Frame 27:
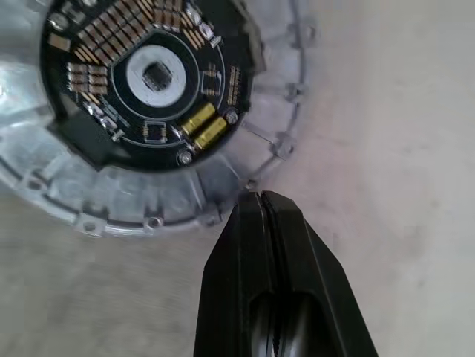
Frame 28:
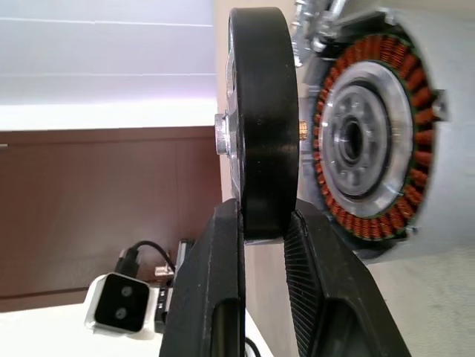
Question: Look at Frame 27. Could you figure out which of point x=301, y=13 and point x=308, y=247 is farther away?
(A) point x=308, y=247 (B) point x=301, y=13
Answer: B

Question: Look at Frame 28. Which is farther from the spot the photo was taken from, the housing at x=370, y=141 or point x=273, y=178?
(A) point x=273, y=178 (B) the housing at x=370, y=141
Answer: B

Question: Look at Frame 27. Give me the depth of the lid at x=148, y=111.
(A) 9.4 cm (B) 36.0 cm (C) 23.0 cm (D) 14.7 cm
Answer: A

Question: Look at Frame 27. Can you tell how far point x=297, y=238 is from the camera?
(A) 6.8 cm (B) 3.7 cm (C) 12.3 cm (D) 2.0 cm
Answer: A

